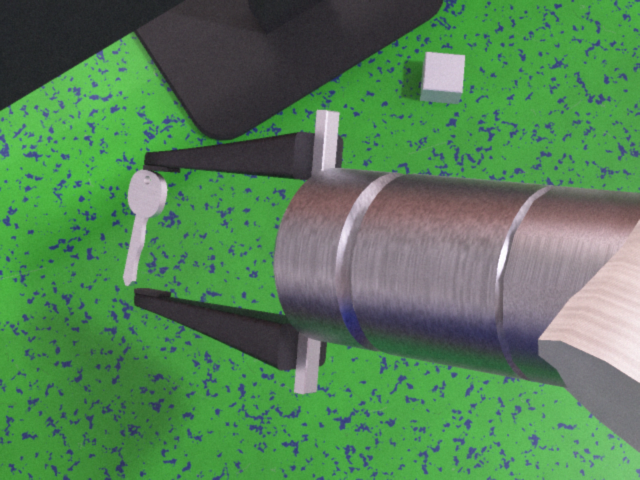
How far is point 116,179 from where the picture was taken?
100.1cm

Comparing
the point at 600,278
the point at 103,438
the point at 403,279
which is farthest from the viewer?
the point at 103,438

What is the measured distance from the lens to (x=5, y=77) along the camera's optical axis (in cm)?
87.8

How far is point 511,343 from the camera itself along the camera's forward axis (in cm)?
46.0

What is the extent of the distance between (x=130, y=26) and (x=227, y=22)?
0.112 m

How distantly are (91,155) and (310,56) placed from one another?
0.180 metres

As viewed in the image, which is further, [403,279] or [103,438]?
[103,438]

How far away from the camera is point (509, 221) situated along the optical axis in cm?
46.2

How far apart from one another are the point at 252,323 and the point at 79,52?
1.361 ft

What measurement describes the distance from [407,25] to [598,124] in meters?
0.162

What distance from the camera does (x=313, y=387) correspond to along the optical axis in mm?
553

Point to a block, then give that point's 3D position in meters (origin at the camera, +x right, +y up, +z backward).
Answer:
[442,77], at (0.090, 0.119, -0.987)

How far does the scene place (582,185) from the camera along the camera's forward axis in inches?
39.41

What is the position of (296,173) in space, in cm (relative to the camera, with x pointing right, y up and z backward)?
(-0.9, 2.7, -54.0)

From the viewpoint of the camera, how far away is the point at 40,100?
1.013 m

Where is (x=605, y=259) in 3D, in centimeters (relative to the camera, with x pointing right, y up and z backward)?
(9.2, -0.6, -43.5)

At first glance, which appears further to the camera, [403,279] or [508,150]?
[508,150]

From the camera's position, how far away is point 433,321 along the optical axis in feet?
1.565
